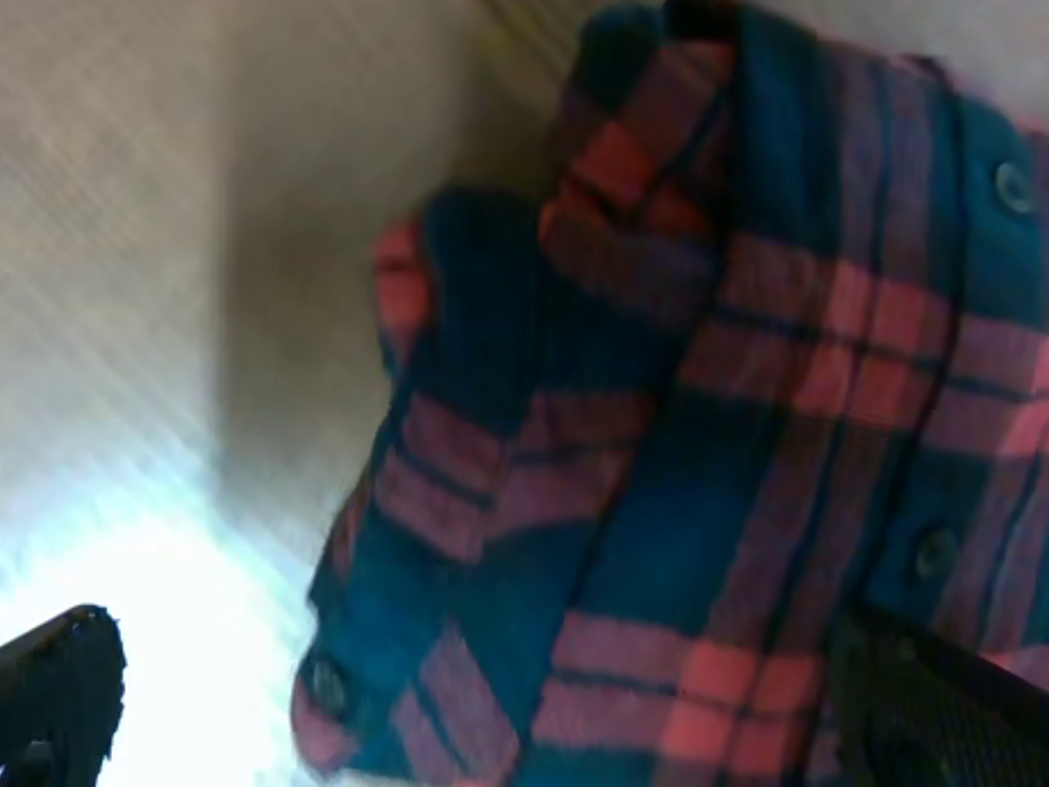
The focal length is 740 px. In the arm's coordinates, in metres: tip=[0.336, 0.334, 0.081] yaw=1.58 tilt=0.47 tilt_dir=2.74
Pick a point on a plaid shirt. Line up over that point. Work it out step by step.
Plaid shirt: at (788, 365)
Going straight down, the gripper lands at: (380, 501)
Gap right in the picture ≈ 0.057 m
Gap up in the picture ≈ 0.035 m
Picture right, in the arm's axes = (cos(yaw), sin(yaw)) = (cos(1.58), sin(1.58)) = (-0.009, 1.000)
Picture up, in the arm's axes = (-sin(yaw), cos(yaw)) = (-1.000, -0.009)
Move = gap right × picture right + gap up × picture up = 0.057 × (-0.009, 1.000) + 0.035 × (-1.000, -0.009) = (-0.036, 0.057) m
Target = tip + move = (0.336, 0.334) + (-0.036, 0.057) = (0.300, 0.391) m
Distance to move = √((-0.036)² + 0.057²) = 0.067 m
Lined up already (within 0.02 m)? 0.067 ≥ 0.02, so no
